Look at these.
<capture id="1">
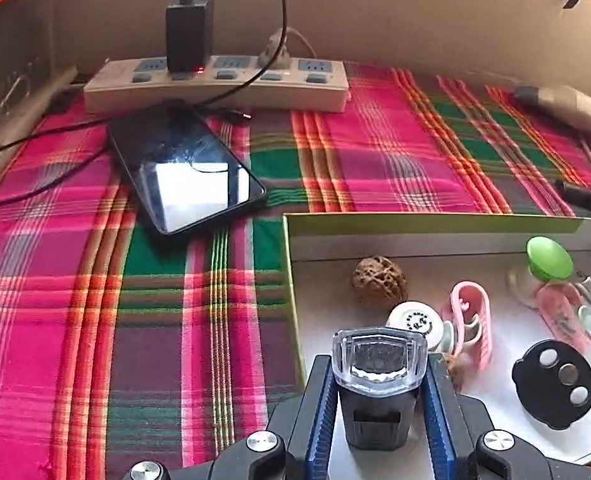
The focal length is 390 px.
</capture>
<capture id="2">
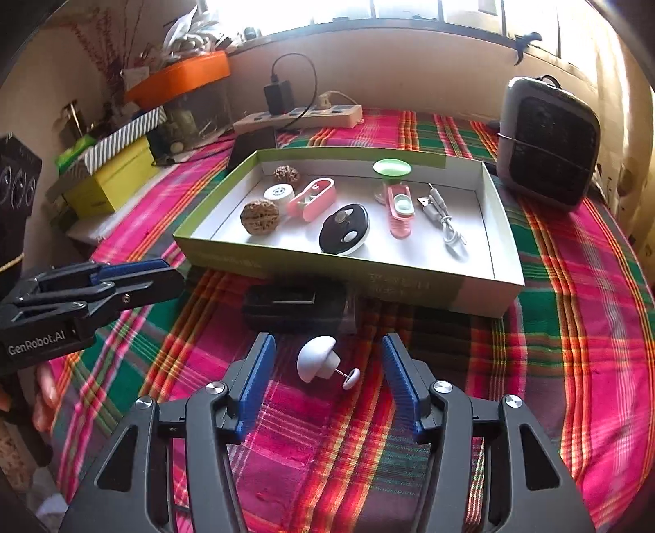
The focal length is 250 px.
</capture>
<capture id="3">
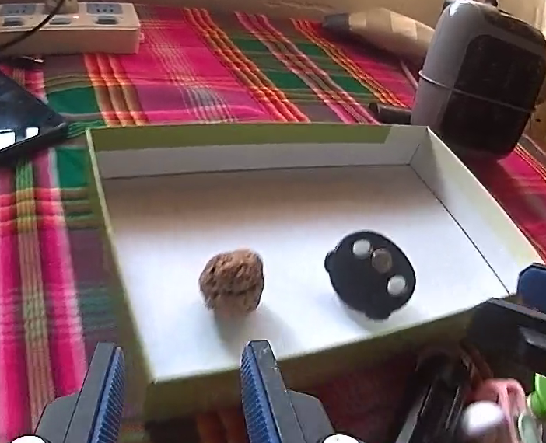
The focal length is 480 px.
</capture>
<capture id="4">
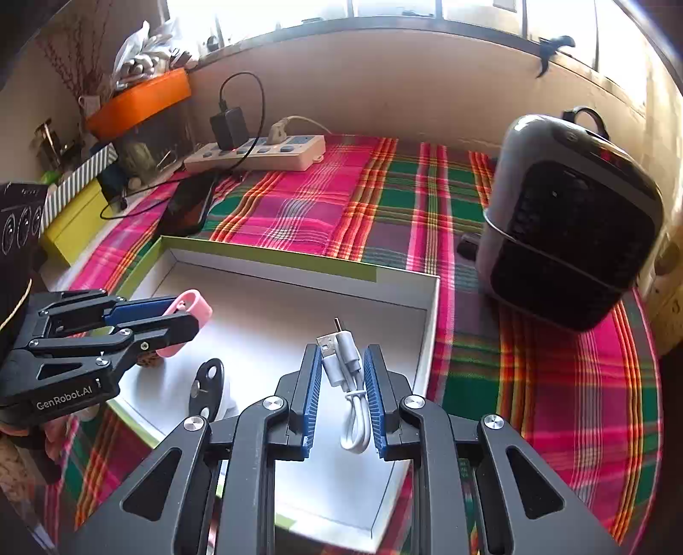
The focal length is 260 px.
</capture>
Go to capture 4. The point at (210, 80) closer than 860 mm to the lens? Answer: yep
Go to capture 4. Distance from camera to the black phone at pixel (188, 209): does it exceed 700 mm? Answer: nope
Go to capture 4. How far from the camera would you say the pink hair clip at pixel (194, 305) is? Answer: 144 mm
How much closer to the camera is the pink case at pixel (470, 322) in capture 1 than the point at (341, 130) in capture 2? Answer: 183 mm
